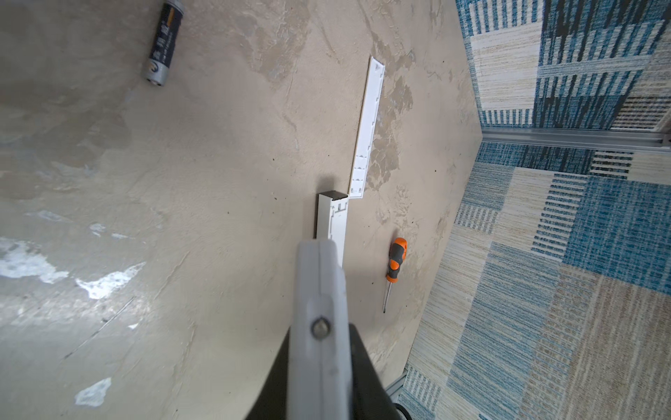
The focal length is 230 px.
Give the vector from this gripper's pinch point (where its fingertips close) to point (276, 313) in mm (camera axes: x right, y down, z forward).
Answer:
(-47, 58, 155)

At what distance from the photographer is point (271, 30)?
0.176 m

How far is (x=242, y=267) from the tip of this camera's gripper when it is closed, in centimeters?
13.2

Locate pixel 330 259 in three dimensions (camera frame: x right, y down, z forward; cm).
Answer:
(0.2, 1.7, 7.5)

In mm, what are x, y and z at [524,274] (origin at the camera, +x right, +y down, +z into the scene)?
(530, 175, 611)

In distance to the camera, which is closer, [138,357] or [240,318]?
[138,357]

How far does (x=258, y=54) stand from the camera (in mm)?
174

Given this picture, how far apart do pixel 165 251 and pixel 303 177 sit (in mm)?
127

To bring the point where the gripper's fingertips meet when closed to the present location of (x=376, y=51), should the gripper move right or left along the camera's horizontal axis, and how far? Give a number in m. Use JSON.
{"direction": "right", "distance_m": 0.063}

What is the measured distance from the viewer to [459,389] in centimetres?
63.6

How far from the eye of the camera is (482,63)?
0.524 m

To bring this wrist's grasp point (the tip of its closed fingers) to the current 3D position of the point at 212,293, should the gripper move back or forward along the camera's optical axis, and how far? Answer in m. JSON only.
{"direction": "forward", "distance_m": 0.098}

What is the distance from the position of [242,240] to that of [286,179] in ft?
0.210

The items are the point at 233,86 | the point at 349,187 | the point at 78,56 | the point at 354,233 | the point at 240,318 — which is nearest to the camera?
the point at 78,56

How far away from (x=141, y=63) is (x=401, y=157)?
329mm

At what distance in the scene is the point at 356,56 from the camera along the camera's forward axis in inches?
9.71

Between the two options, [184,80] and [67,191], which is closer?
[67,191]

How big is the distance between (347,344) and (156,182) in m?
0.146

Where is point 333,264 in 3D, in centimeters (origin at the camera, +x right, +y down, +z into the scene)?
(0.3, 1.8, 7.4)

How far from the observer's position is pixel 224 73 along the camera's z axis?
6.31 inches

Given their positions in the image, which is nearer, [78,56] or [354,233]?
[78,56]

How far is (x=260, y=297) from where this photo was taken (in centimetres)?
22.9

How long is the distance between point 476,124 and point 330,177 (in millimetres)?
581

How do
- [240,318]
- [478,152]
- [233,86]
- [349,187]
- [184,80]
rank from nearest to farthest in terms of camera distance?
[184,80], [233,86], [240,318], [349,187], [478,152]

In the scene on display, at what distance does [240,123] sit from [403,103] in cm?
25.1

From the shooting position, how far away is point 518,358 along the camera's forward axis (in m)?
0.580

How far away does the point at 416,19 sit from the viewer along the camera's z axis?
31.1cm
